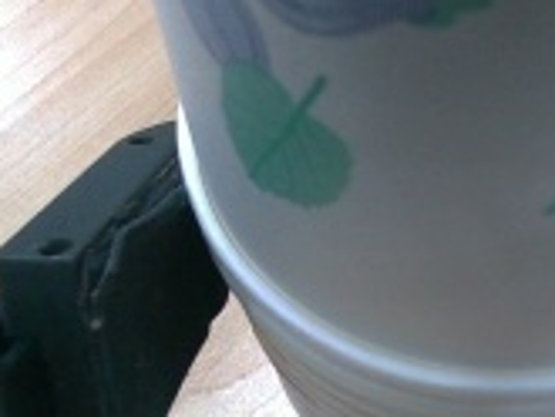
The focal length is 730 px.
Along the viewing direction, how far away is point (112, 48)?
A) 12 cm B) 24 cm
B
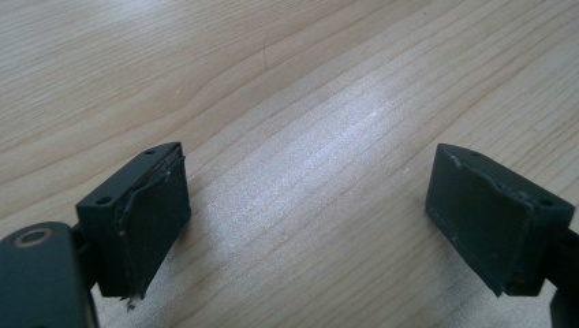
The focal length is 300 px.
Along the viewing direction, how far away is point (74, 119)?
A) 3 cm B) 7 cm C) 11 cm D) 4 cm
C
